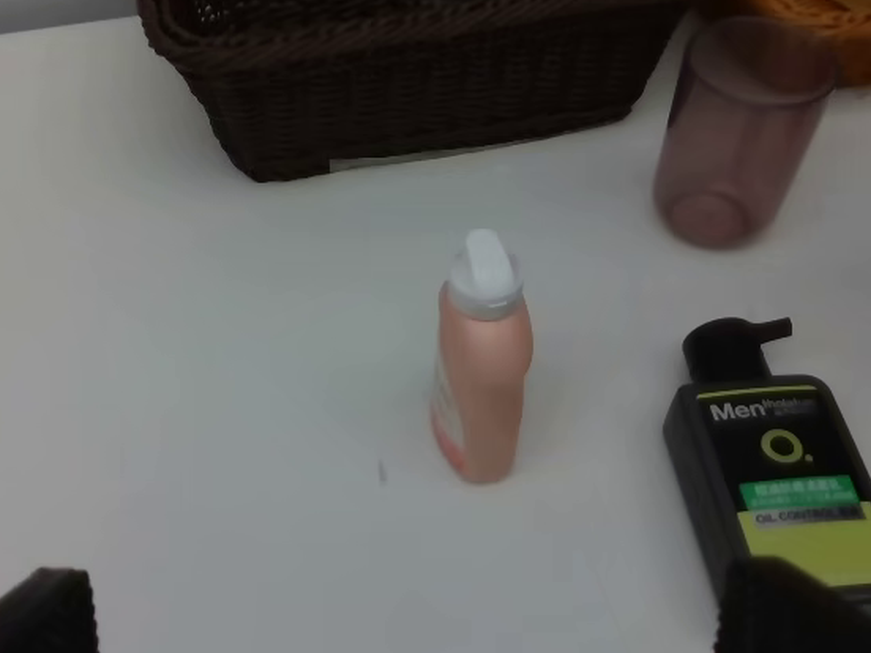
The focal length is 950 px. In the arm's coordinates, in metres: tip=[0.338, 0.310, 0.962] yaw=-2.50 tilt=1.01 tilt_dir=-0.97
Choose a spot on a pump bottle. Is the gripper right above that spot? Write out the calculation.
Pump bottle: pixel (772, 483)
Where the gripper would land: below the image
Gap right in the image: about 0.161 m
Gap up in the image: about 0.125 m
Image right, in the arm's axes = (cos(yaw), sin(yaw)) = (cos(-2.50), sin(-2.50)) = (-0.801, -0.598)
Image up, in the arm's axes = (-sin(yaw), cos(yaw)) = (0.598, -0.801)
Move = gap right * image right + gap up * image up = 0.161 * (-0.801, -0.598) + 0.125 * (0.598, -0.801) = (-0.054, -0.196) m
Target = tip + move = (0.338, 0.310) + (-0.054, -0.196) = (0.284, 0.114) m
Distance to move = sqrt((-0.054)^2 + (-0.196)^2) = 0.203 m
Lined up (within 0.02 m)? 0.203 >= 0.02, so no
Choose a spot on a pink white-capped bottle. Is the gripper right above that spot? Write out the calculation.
Pink white-capped bottle: pixel (483, 371)
Where the gripper would land: below the image
Gap right in the image: about 0.047 m
Gap up in the image: about 0.153 m
Image right, in the arm's axes = (cos(yaw), sin(yaw)) = (cos(-2.50), sin(-2.50)) = (-0.801, -0.598)
Image up, in the arm's axes = (-sin(yaw), cos(yaw)) = (0.598, -0.801)
Move = gap right * image right + gap up * image up = 0.047 * (-0.801, -0.598) + 0.153 * (0.598, -0.801) = (0.054, -0.151) m
Target = tip + move = (0.338, 0.310) + (0.054, -0.151) = (0.392, 0.159) m
Distance to move = sqrt(0.054^2 + (-0.151)^2) = 0.160 m
Lined up (within 0.02 m)? 0.160 >= 0.02, so no
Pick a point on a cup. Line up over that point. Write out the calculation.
Cup: pixel (736, 136)
Where the gripper would land: below the image
Gap right in the image: about 0.169 m
Gap up in the image: about 0.283 m
Image right, in the arm's axes = (cos(yaw), sin(yaw)) = (cos(-2.50), sin(-2.50)) = (-0.801, -0.598)
Image up, in the arm's axes = (-sin(yaw), cos(yaw)) = (0.598, -0.801)
Move = gap right * image right + gap up * image up = 0.169 * (-0.801, -0.598) + 0.283 * (0.598, -0.801) = (0.034, -0.328) m
Target = tip + move = (0.338, 0.310) + (0.034, -0.328) = (0.372, -0.018) m
Distance to move = sqrt(0.034^2 + (-0.328)^2) = 0.330 m
Already lined up (within 0.02 m)? 0.330 >= 0.02, so no
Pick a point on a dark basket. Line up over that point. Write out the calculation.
Dark basket: pixel (418, 55)
Where the gripper would land: below the image
Gap right in the image: about 0.030 m
Gap up in the image: about 0.348 m
Image right, in the arm's axes = (cos(yaw), sin(yaw)) = (cos(-2.50), sin(-2.50)) = (-0.801, -0.598)
Image up, in the arm's axes = (-sin(yaw), cos(yaw)) = (0.598, -0.801)
Move = gap right * image right + gap up * image up = 0.030 * (-0.801, -0.598) + 0.348 * (0.598, -0.801) = (0.184, -0.297) m
Target = tip + move = (0.338, 0.310) + (0.184, -0.297) = (0.522, 0.013) m
Distance to move = sqrt(0.184^2 + (-0.297)^2) = 0.349 m
Already lined up (within 0.02 m)? 0.349 >= 0.02, so no
